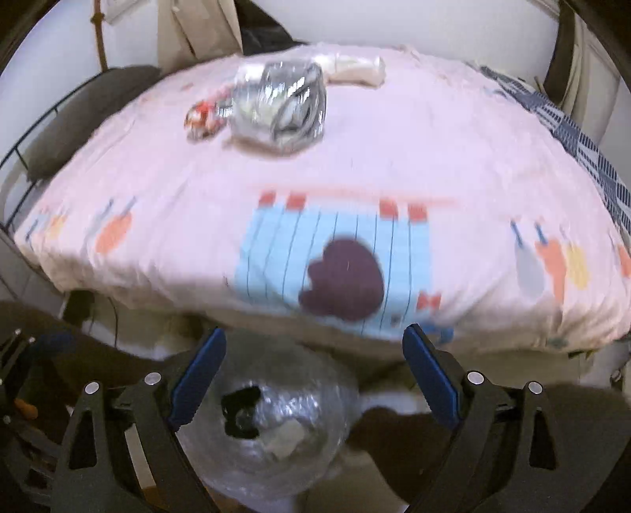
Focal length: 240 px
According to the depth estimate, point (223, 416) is 350 mm from the camera.
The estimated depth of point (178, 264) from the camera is 143 mm.
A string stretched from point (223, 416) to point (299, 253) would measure 381 mm.
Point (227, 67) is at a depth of 492 mm.
